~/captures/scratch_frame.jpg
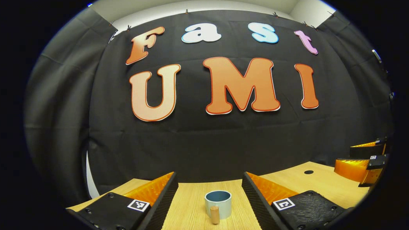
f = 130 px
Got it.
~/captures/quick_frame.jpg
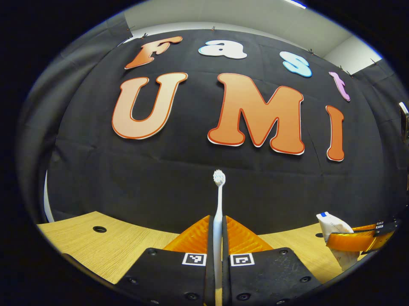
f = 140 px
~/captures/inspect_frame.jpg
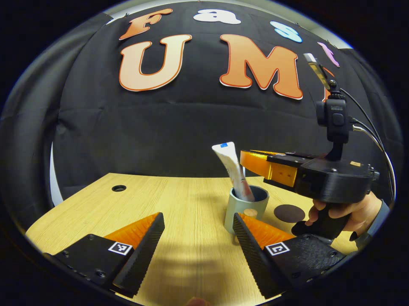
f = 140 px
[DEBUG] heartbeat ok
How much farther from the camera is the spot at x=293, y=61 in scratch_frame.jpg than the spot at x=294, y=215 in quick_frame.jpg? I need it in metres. 0.078 metres
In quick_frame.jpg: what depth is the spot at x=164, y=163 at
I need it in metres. 0.453 metres
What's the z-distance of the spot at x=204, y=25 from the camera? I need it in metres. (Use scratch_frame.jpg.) 0.569 metres
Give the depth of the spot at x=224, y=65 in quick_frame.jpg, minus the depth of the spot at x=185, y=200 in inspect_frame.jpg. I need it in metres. 0.107 metres
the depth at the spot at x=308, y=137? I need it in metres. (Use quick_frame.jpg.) 0.471 metres
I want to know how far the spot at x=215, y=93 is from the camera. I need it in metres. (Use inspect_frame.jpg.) 0.465 metres
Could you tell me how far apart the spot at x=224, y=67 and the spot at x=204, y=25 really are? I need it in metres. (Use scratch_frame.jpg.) 0.382 metres
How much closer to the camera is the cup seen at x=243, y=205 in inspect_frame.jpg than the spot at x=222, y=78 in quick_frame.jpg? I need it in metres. 0.243 metres
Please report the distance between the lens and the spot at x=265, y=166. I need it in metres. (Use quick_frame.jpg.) 0.457 metres
